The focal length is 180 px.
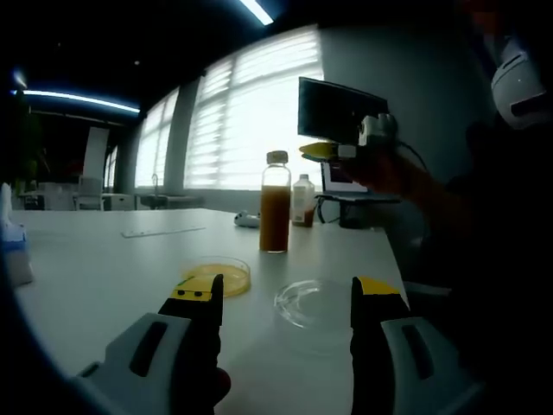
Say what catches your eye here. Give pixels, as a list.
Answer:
- white table (104, 269)

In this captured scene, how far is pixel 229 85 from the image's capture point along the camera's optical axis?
72.23 inches

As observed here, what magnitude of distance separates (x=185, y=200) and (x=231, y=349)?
1.968 m

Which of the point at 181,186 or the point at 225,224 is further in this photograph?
the point at 181,186

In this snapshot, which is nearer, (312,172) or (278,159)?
(278,159)

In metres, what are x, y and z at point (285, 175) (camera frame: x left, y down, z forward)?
(-0.008, -0.060, 0.409)

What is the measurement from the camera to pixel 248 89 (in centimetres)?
169.0

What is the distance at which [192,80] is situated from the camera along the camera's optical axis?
2.226m

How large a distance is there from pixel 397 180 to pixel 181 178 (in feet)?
8.088

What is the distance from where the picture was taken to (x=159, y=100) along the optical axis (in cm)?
278.9

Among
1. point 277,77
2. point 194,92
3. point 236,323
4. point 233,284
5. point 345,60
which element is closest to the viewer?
point 236,323

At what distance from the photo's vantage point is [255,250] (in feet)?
1.374

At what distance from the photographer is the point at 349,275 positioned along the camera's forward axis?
277 millimetres

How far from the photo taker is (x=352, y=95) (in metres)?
0.931

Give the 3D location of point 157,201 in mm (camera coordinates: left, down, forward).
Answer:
(1398, 1, 1729)

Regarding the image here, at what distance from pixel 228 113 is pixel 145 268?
76.68 inches

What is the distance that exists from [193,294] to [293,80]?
1.805 metres

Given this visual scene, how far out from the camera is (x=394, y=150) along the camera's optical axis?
0.290m
